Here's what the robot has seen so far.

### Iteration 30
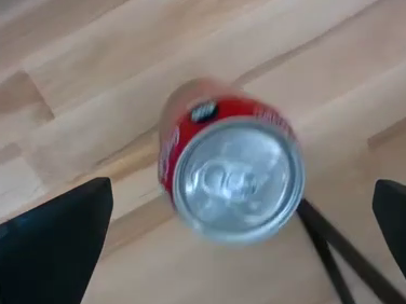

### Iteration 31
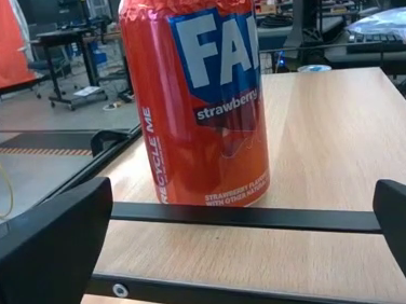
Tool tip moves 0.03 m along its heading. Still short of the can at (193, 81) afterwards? yes
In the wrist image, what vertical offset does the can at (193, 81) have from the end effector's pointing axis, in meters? up: 0.024
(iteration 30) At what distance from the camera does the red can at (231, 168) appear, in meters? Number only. 0.131
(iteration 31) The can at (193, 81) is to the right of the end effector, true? no
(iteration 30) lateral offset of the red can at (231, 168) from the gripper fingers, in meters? left: 0.003
